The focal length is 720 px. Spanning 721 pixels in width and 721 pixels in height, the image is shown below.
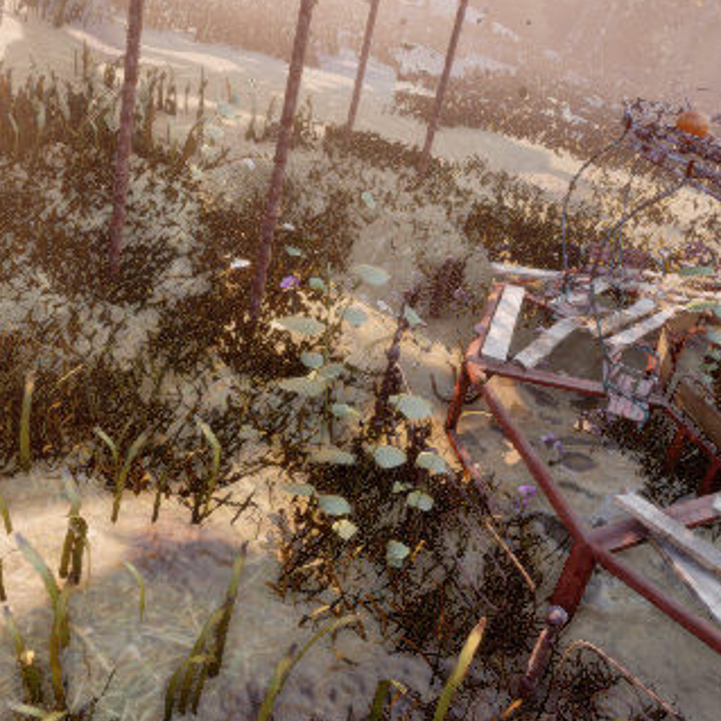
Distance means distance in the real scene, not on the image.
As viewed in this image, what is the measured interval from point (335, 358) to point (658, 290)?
6.63 m

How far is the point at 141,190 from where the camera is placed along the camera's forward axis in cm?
1202

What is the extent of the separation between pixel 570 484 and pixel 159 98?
14120 millimetres

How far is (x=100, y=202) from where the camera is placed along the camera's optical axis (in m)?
11.2

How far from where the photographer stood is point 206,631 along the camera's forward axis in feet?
16.6

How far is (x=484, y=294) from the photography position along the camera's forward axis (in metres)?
13.1

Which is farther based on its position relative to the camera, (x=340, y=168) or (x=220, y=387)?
(x=340, y=168)

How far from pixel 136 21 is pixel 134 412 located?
4.89 metres

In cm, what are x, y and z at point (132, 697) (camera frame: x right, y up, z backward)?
(-154, -229, -540)

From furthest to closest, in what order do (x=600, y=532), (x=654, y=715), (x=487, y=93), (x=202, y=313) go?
1. (x=487, y=93)
2. (x=202, y=313)
3. (x=600, y=532)
4. (x=654, y=715)

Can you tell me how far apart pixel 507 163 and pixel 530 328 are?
10.1 m

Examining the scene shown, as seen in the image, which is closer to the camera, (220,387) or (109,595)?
(109,595)

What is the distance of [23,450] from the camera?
23.3 ft

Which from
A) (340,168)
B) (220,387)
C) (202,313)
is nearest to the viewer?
(220,387)

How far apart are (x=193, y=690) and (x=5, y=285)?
632 cm

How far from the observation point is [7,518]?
646cm

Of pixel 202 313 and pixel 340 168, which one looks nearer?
pixel 202 313

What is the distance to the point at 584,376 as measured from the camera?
39.1 ft

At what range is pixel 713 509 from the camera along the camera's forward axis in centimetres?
718

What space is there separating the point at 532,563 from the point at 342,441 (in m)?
2.61

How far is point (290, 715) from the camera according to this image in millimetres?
5553

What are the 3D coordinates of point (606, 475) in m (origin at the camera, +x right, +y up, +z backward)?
(3.06, -1.40, -8.83)

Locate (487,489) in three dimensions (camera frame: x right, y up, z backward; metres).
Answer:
(1.45, -1.42, -8.17)
